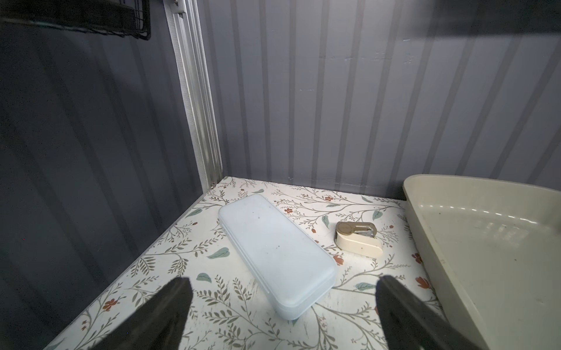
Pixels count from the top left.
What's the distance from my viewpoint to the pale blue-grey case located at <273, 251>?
About 0.260 m from the camera.
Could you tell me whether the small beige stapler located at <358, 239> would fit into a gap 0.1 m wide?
Yes
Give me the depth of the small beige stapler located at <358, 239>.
It's about 0.286 m away.
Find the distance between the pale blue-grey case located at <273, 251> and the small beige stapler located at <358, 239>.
Roughly 0.124 m.
